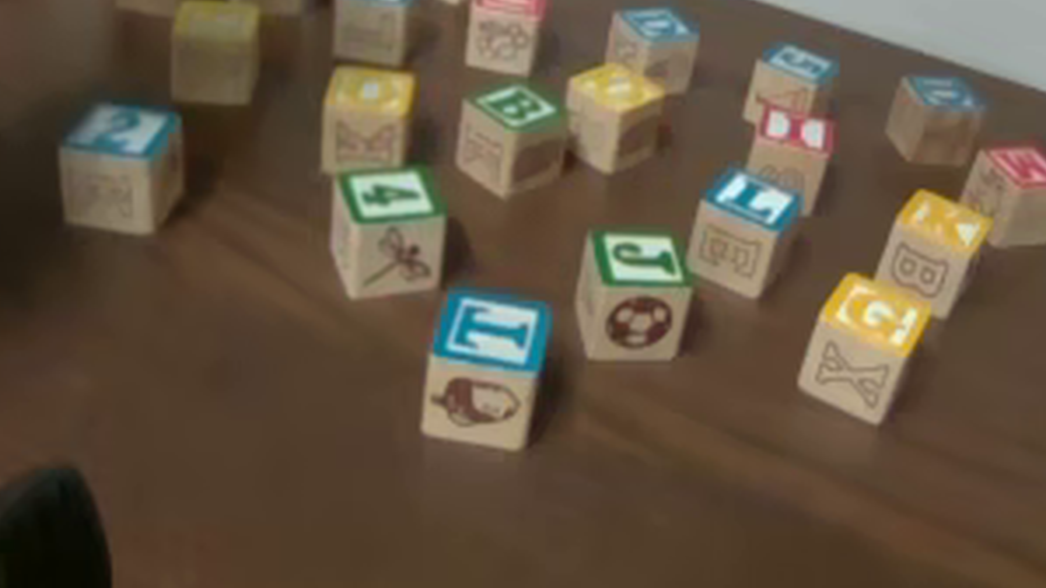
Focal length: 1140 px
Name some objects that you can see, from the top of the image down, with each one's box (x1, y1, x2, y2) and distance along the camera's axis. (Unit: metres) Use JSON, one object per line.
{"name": "wooden alphabet block", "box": [171, 0, 262, 105], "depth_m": 0.435}
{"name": "wooden alphabet block", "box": [605, 7, 700, 94], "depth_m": 0.504}
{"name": "wooden alphabet block", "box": [745, 46, 836, 122], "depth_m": 0.499}
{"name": "wooden alphabet block", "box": [567, 63, 665, 172], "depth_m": 0.447}
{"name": "wooden alphabet block", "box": [322, 66, 416, 175], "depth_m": 0.410}
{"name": "wooden alphabet block", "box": [889, 77, 987, 164], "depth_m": 0.508}
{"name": "wooden alphabet block", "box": [458, 84, 570, 200], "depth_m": 0.419}
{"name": "wooden alphabet block", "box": [59, 105, 185, 234], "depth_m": 0.359}
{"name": "wooden alphabet block", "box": [689, 168, 801, 298], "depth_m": 0.400}
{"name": "wooden alphabet block", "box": [329, 168, 448, 298], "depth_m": 0.360}
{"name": "wooden alphabet block", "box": [875, 189, 994, 318], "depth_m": 0.409}
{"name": "wooden alphabet block", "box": [577, 231, 693, 360], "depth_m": 0.354}
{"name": "wooden alphabet block", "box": [798, 273, 931, 424], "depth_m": 0.356}
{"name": "wooden alphabet block", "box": [423, 290, 553, 452], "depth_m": 0.310}

